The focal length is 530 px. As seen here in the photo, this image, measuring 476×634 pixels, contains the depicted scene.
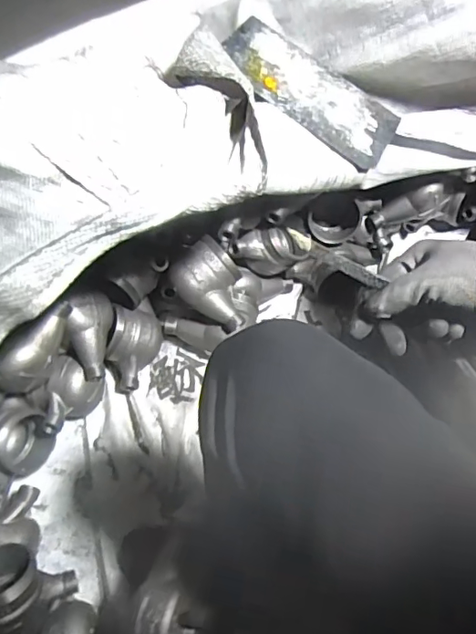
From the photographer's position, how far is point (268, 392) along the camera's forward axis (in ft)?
1.100

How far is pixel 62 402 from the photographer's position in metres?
0.681

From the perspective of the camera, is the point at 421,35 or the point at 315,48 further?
the point at 315,48

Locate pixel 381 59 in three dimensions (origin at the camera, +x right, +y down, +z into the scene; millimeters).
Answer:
(170, -305, 621)

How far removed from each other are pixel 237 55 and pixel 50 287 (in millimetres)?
352

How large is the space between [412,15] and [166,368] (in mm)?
534

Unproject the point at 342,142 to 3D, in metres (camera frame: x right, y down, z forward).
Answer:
(0.123, -0.205, 0.621)

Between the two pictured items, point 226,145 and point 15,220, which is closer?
point 15,220

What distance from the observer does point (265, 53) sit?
25.20 inches

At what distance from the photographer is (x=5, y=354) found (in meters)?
0.617

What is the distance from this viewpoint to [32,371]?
638 mm

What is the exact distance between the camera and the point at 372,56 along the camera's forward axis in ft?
2.054

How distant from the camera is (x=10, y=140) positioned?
15.66 inches

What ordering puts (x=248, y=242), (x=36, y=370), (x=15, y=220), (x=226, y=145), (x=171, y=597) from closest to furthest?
1. (x=15, y=220)
2. (x=171, y=597)
3. (x=226, y=145)
4. (x=36, y=370)
5. (x=248, y=242)

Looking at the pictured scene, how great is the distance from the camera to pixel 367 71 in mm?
646

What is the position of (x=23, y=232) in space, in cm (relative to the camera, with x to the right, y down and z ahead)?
(-17.8, -7.1, 44.9)

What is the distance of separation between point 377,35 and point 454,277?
40.4cm

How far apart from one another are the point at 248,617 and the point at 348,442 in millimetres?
213

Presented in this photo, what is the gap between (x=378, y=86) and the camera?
0.664 metres

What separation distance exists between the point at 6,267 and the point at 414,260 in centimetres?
33.7

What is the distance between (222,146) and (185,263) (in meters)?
0.165

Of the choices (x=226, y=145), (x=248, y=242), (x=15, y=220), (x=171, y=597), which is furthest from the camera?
(x=248, y=242)

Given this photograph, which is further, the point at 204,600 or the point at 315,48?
the point at 315,48
